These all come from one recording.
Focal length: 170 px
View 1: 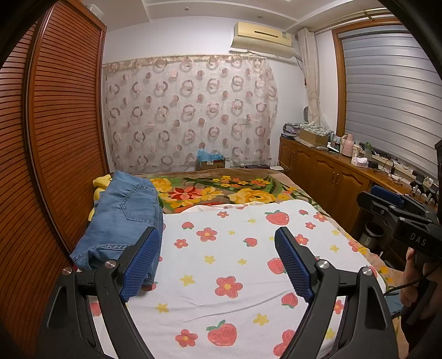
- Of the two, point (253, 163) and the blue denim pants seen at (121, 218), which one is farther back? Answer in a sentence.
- Point (253, 163) is more distant.
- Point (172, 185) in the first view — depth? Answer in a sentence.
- Point (172, 185) in the first view sits about 129 cm away.
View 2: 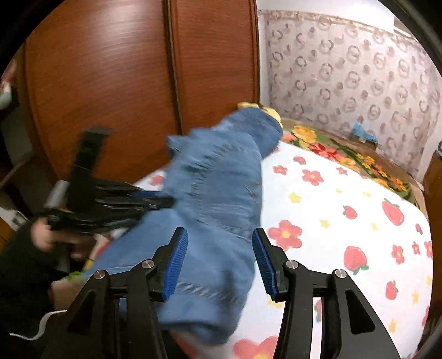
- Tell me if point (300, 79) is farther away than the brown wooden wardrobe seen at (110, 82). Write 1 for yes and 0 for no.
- 1
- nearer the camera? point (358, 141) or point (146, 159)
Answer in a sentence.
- The closer one is point (146, 159).
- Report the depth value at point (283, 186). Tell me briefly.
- Looks like 38 cm.
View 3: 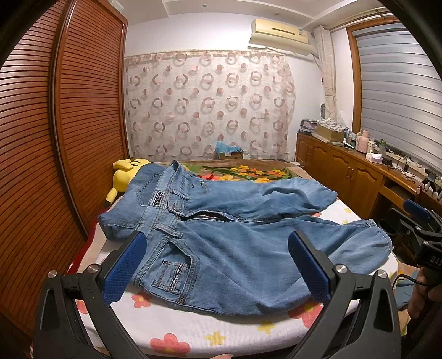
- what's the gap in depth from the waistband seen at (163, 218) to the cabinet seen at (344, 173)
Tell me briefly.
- Looks like 97 cm.
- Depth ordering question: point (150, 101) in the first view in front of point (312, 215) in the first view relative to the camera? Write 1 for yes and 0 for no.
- 0
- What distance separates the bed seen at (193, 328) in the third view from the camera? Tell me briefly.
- 17 cm.
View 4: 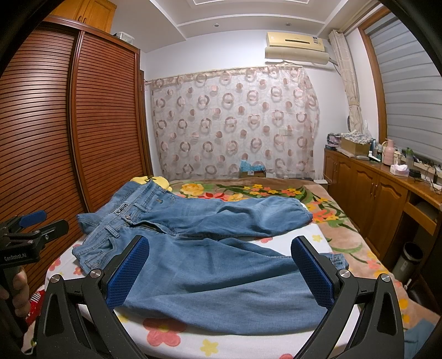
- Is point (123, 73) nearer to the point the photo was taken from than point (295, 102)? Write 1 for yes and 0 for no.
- 1
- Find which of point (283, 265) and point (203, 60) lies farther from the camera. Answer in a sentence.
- The more distant is point (203, 60).
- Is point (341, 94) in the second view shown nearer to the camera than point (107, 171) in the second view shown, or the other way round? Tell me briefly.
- Point (107, 171) in the second view shown.
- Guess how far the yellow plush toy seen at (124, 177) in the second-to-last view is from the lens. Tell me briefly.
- Looks like 93 cm.
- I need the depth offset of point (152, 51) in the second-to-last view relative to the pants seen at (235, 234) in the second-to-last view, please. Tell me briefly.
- Estimated 123 cm.
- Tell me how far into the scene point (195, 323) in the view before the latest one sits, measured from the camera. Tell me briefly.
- Approximately 18 cm.
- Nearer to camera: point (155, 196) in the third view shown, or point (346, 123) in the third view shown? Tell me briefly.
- point (155, 196) in the third view shown
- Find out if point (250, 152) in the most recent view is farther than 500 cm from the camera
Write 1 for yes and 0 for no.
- 0
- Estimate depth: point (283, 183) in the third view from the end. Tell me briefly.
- About 39 cm.
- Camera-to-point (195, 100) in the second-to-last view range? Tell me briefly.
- Around 190 cm.
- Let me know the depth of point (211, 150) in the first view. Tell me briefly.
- Looks like 216 cm.
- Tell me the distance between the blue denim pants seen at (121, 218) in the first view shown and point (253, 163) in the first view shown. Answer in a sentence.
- They're about 210 cm apart.
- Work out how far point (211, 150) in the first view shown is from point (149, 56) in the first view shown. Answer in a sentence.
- My estimate is 148 cm.
